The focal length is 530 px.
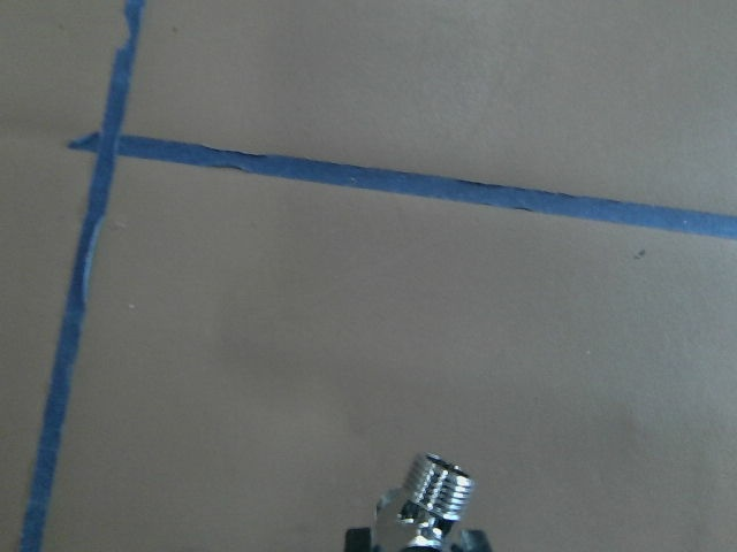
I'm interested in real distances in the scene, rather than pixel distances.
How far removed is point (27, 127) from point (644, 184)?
0.283 m

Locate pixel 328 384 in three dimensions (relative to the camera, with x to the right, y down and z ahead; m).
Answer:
(-0.018, 0.048, 0.233)

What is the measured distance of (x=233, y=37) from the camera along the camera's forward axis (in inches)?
9.80

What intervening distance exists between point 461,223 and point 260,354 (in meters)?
0.106

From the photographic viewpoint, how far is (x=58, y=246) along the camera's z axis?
0.241 m

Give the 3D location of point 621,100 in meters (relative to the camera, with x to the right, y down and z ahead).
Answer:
(0.114, -0.079, 0.242)

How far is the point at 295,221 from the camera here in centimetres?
24.0

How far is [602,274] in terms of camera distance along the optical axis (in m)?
0.234

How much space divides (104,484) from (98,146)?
151 millimetres

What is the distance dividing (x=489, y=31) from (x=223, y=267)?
0.163 meters

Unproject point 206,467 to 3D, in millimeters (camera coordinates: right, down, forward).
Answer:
(-71, 84, 230)

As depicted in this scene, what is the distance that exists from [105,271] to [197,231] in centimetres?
4.5

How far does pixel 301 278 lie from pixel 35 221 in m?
0.125

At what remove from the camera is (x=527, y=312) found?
0.233 metres

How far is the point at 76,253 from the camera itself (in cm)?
24.1

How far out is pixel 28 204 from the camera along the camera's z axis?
0.243 metres

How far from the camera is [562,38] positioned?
0.804 feet

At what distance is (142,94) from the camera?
247 mm
